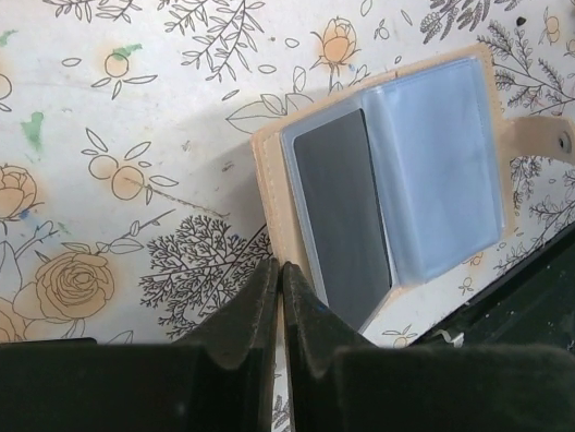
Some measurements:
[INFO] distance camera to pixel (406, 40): 7.7 inches
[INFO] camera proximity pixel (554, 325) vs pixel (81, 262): pixel (81, 262)
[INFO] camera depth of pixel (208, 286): 7.0 inches
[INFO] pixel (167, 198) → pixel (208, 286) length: 1.6 inches
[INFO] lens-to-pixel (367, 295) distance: 7.5 inches
